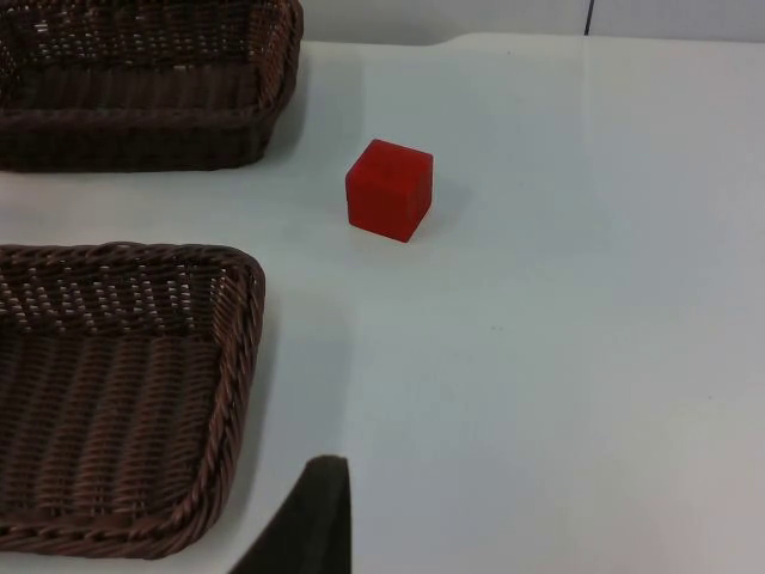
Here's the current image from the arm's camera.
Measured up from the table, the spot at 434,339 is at 0in.
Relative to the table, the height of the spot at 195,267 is 2in.
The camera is 15in above the table.
